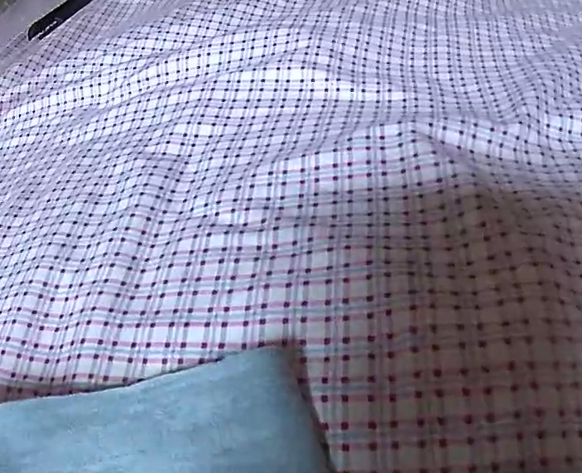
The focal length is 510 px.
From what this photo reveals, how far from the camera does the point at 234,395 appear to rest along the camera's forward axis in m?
0.131

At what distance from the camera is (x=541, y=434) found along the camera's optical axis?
0.109m

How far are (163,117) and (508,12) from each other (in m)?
0.226

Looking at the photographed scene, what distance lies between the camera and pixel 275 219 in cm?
17.9

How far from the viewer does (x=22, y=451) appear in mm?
129

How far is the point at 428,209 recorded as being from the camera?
0.546 ft

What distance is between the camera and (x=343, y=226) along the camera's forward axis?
0.169m

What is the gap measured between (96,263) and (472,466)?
0.149m

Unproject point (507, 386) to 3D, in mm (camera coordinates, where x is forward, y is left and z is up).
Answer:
(119, -56, -38)

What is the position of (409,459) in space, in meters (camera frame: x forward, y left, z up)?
(0.112, -0.028, -0.054)

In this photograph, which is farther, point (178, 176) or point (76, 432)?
point (178, 176)

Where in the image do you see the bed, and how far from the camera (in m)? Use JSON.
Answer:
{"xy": [411, 99], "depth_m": 0.225}

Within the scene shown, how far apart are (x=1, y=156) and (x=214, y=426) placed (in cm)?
24.3

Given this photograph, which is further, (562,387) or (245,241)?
(245,241)

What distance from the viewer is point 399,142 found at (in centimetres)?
19.4

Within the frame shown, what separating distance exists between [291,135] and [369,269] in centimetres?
8.6

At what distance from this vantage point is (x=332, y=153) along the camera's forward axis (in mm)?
198

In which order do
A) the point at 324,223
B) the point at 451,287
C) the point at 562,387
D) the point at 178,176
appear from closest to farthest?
the point at 562,387 → the point at 451,287 → the point at 324,223 → the point at 178,176
